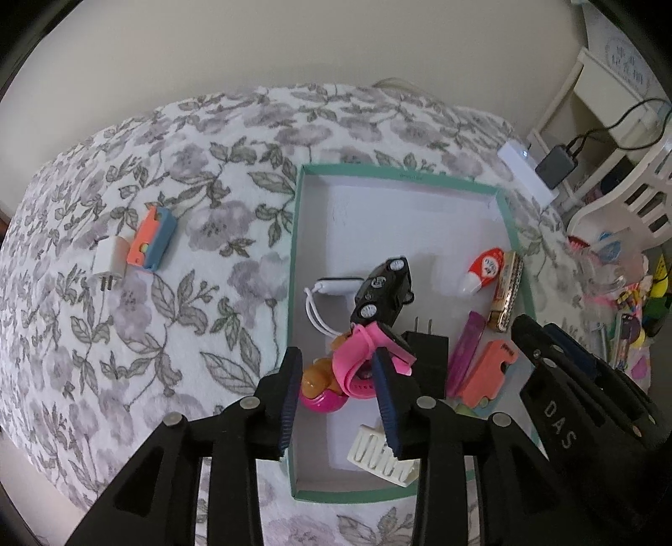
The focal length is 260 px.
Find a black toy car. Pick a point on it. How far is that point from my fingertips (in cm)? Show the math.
Where the fingertips would meet: pixel (334, 356), depth: about 13.1 cm
Black toy car: pixel (384, 288), depth: about 16.6 cm
Ahead = object depth - fingertip depth = 16.6 - 13.1 = 3.5 cm
Right of the fingertips: about 3.3 cm
Down from the fingertips: about -3.5 cm
Straight-line distance = sqrt(ahead^2 + right^2 + down^2) = sqrt(3.5^2 + 3.3^2 + (-3.5)^2) = 5.9 cm
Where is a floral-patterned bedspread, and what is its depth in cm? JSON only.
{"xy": [189, 328], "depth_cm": 20.8}
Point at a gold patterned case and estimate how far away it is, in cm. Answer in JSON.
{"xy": [508, 290], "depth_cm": 20.8}
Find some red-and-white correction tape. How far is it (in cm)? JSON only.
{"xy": [483, 269], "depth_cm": 21.8}
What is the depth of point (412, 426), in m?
0.071
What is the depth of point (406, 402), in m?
0.080
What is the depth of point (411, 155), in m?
0.290
